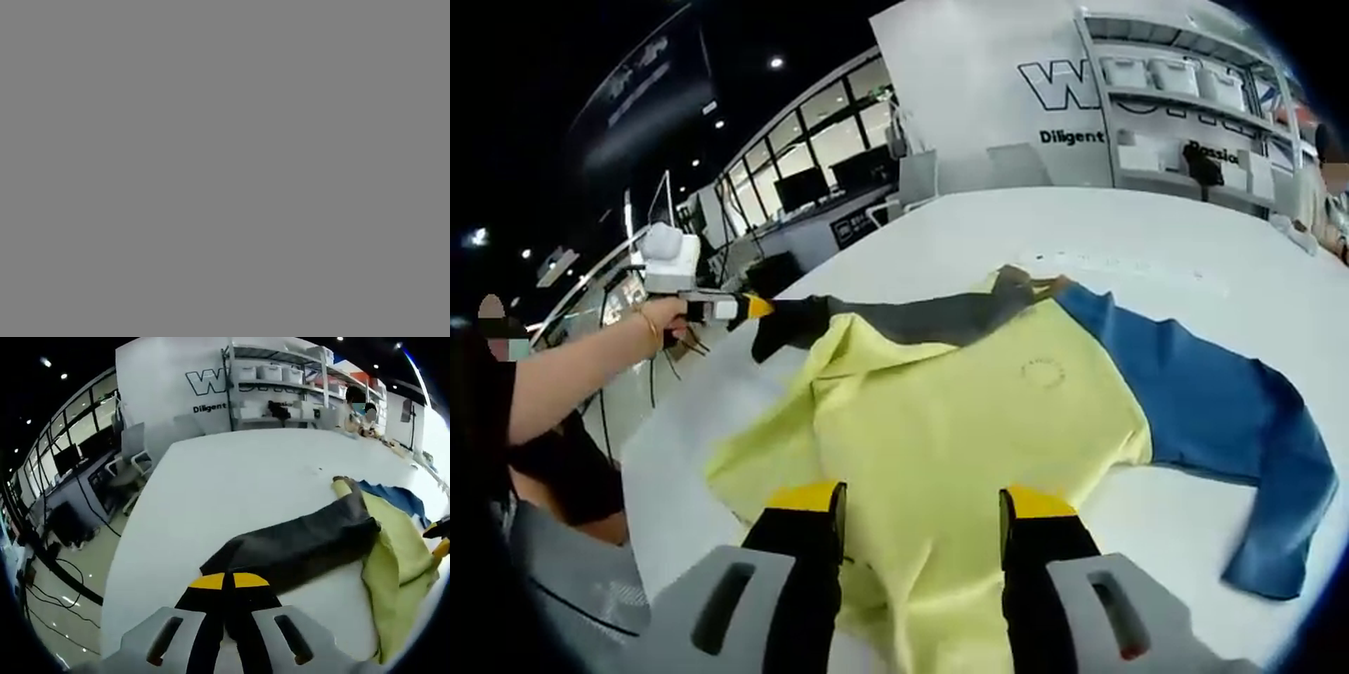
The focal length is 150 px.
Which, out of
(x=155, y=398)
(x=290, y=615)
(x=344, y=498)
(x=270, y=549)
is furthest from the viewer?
(x=155, y=398)

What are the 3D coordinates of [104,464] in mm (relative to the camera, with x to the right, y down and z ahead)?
(-1509, -501, 1301)

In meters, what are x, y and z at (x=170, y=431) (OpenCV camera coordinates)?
(-0.912, -1.158, 2.001)

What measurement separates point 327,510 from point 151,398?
8.121ft

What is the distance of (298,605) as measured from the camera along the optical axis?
119mm

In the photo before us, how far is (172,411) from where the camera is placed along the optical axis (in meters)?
1.858

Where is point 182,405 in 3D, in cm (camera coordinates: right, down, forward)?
(-71.0, -155.5, 186.0)

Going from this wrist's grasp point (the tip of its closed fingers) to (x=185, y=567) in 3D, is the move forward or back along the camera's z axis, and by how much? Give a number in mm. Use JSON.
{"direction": "forward", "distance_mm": 51}

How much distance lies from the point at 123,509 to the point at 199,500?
5.568 ft

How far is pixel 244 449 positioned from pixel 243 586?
0.501 metres

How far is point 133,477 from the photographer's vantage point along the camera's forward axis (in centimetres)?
126.5

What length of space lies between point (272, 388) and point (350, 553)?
9.248ft

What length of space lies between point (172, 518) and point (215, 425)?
7.647 feet

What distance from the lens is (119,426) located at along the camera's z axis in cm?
142.7

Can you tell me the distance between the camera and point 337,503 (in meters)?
0.204

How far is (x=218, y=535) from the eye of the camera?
21.3cm

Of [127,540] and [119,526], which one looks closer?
[127,540]

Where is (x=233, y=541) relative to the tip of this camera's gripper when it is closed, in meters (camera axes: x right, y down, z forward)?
(0.008, -0.009, 0.045)

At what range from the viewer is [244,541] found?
16.4 centimetres

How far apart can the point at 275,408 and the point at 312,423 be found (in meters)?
0.917

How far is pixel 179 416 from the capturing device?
1.407 meters

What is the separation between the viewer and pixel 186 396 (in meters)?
1.799

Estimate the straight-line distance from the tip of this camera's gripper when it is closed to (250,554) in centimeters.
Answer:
3.2

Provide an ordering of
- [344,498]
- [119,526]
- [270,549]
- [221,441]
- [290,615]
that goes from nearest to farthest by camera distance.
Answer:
[290,615] < [270,549] < [344,498] < [221,441] < [119,526]

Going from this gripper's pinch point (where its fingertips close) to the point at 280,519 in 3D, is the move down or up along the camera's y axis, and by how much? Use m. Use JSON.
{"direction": "up", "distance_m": 0.028}

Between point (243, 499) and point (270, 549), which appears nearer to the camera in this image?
point (270, 549)

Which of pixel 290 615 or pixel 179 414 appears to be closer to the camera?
pixel 290 615
